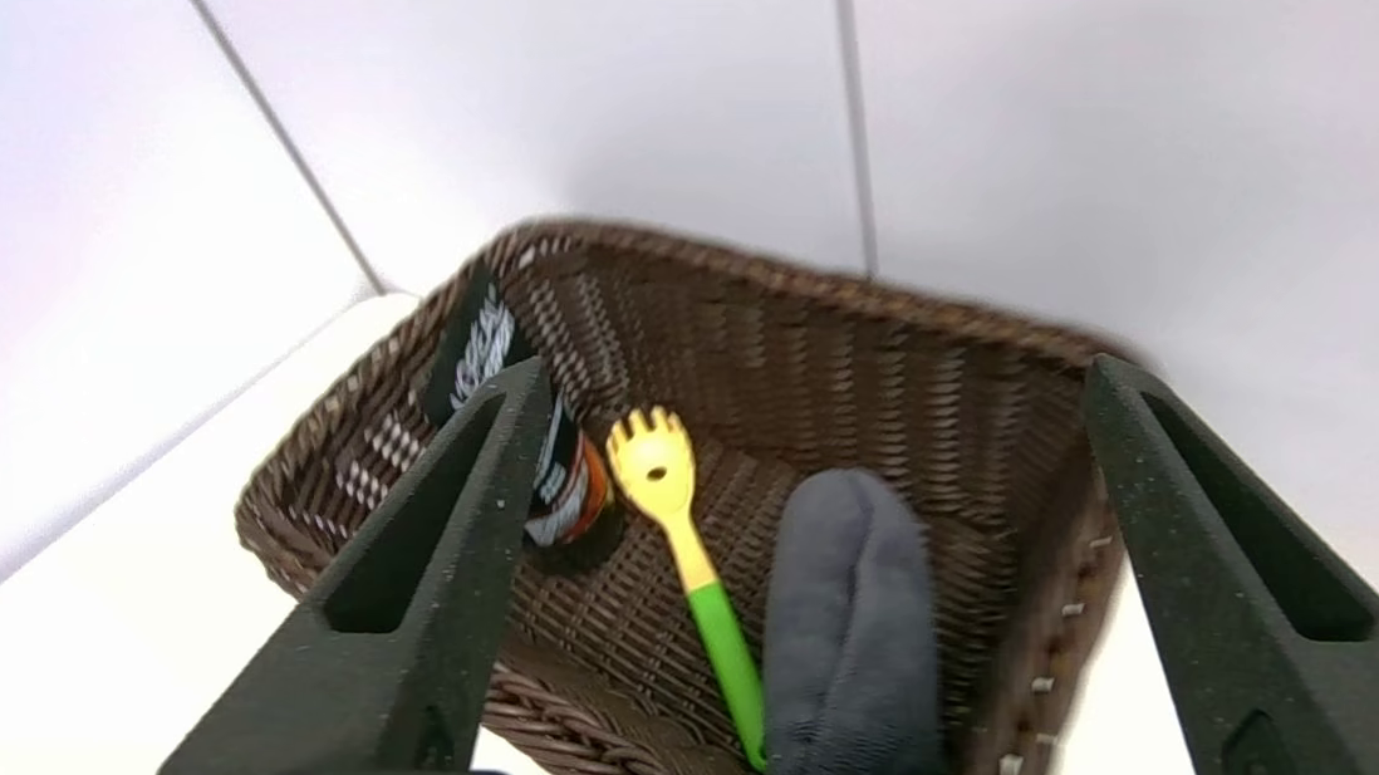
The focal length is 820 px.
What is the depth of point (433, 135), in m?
0.408
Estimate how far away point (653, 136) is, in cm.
32.6
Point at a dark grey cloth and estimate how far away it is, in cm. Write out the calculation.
Location: (850, 637)
Opposite edges: (764, 658), (936, 654)
Apparent span = √((936 − 764)² + (658 − 654)²) = 172 px
Actual span ≈ 5.6 cm
Depth = focal length × actual span ÷ apparent span = 820 × 5.6 ÷ 172 = 26.7 cm
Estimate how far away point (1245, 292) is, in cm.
23.7
